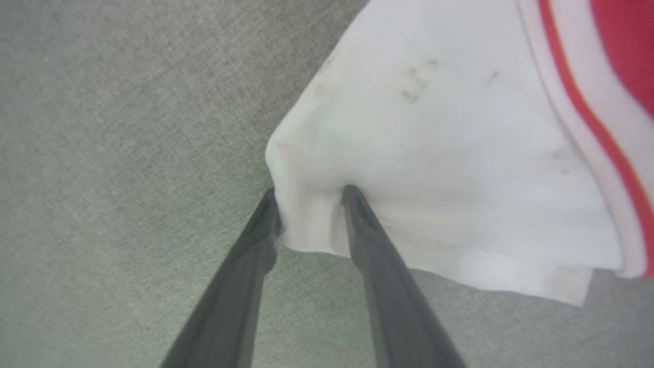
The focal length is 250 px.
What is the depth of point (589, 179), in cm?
8.6
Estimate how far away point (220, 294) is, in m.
0.063
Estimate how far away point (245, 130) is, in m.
0.094
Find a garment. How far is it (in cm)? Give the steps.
Position in the image: (421, 121)
Endpoints: (292, 108), (586, 158)
Size in the image = √((586 - 292)² + (158 - 108)²) = 298 px
Real size ≈ 10.6 cm
Depth = focal length × real size / size in the image = 250 × 10.6 / 298 = 8.9 cm
